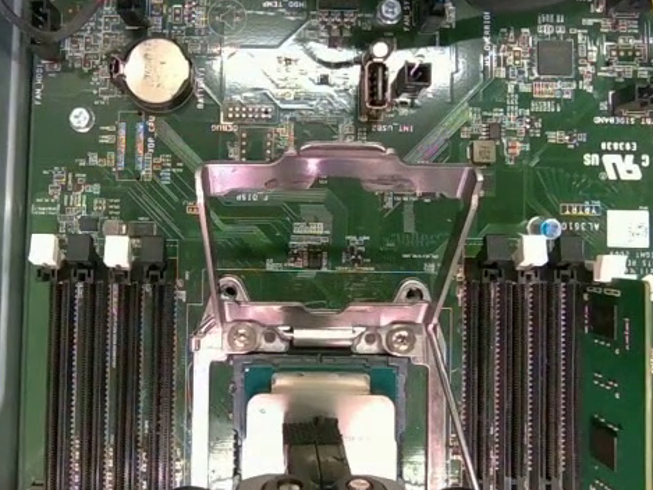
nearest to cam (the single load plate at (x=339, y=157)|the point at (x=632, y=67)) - the single load plate at (x=339, y=157)
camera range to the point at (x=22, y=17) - 15.6 centimetres
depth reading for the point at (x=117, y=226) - 16.3 centimetres
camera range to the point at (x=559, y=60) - 17.4 centimetres
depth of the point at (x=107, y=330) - 16.1 centimetres
